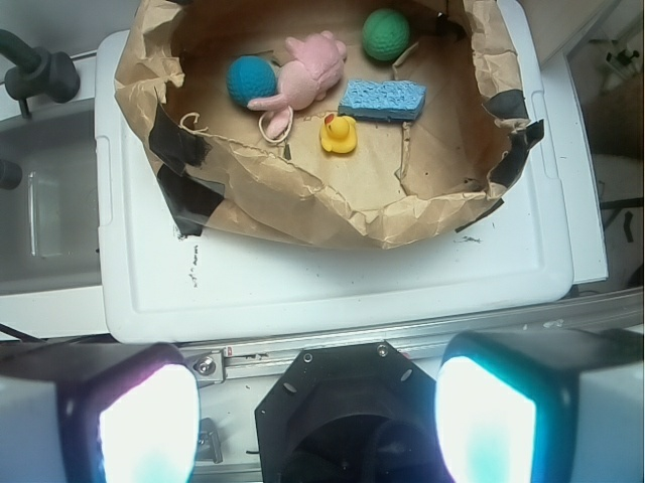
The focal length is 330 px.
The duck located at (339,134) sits 27.2 cm from the camera.
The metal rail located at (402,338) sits 27.4 cm from the camera.
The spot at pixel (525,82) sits 28.1 cm from the camera.
